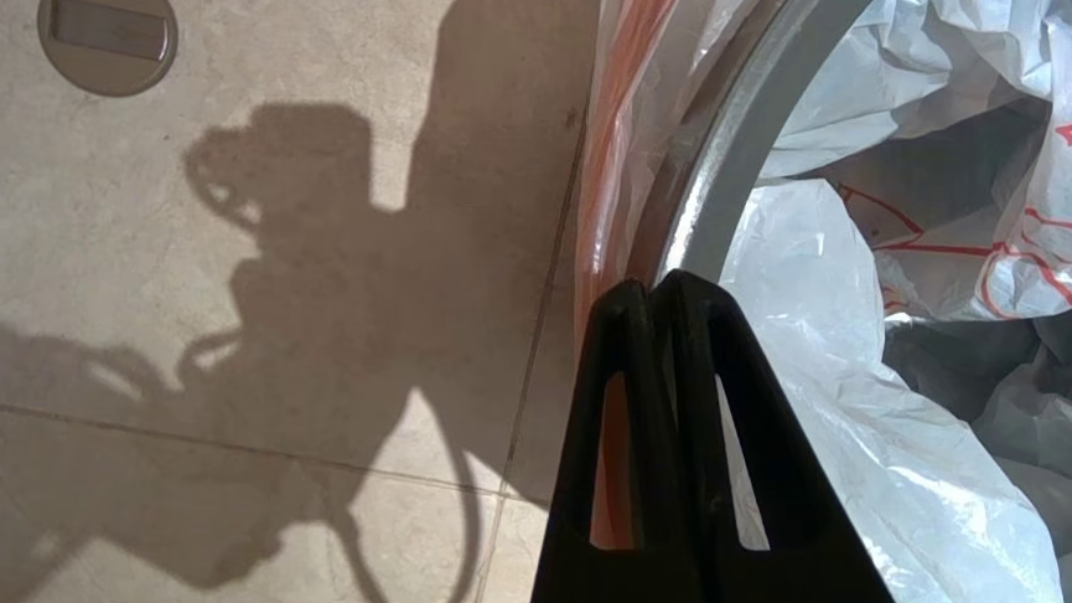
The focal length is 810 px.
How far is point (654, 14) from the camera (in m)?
0.138
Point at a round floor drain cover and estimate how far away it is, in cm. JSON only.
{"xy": [105, 14], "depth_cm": 35.6}
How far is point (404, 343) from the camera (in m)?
0.395
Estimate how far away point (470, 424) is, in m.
0.405
